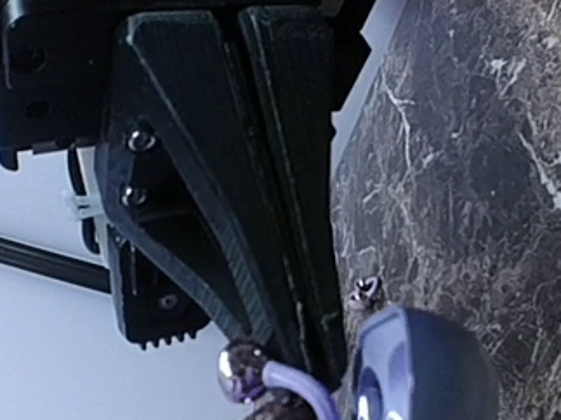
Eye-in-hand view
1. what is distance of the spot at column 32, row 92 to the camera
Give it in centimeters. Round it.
About 13 centimeters.
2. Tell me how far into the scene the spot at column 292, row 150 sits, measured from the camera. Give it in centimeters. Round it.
About 12 centimeters.
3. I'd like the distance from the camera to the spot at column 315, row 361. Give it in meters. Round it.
About 0.11 meters.
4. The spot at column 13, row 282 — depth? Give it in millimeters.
About 865 millimeters.
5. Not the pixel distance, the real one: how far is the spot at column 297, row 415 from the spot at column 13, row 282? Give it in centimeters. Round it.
About 87 centimeters.
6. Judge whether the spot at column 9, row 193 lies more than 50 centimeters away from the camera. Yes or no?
Yes.
